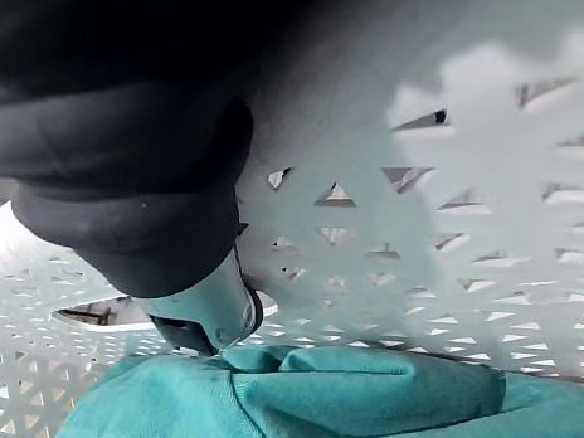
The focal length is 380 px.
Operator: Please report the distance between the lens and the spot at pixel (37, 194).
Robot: Its depth is about 5.8 centimeters.
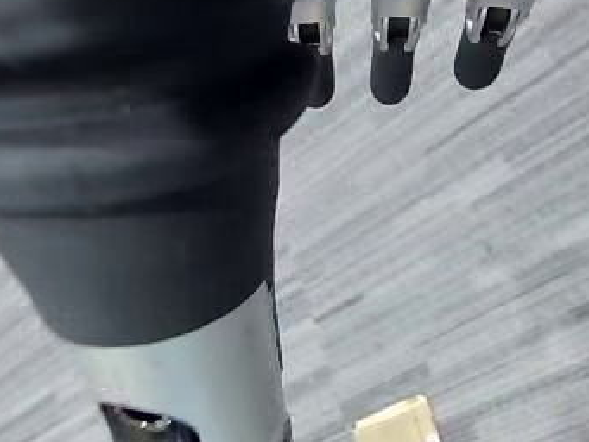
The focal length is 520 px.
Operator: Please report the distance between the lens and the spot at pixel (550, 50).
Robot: Its depth is about 67.2 centimeters.
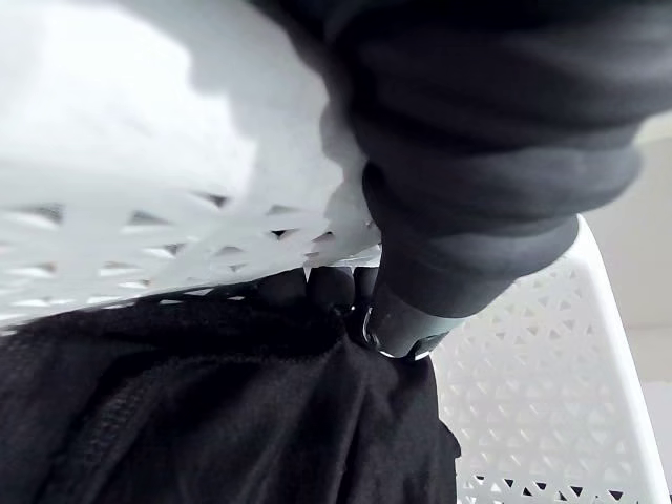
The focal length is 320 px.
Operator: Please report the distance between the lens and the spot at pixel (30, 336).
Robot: Its depth is about 9.2 centimeters.
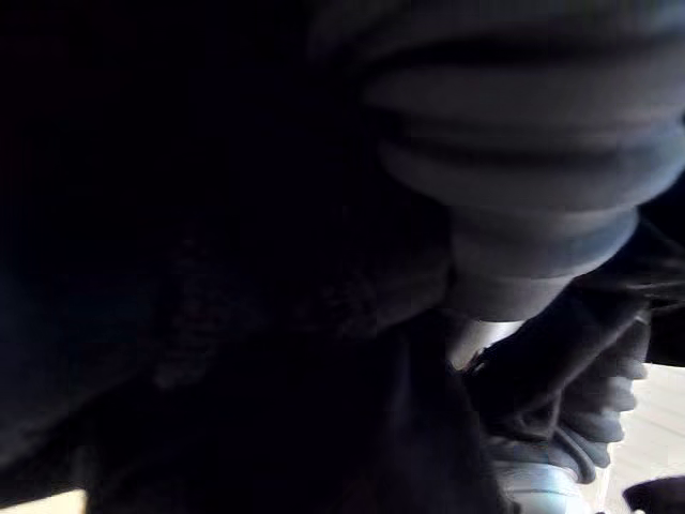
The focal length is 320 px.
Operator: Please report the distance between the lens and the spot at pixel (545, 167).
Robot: Its depth is about 6.3 centimeters.
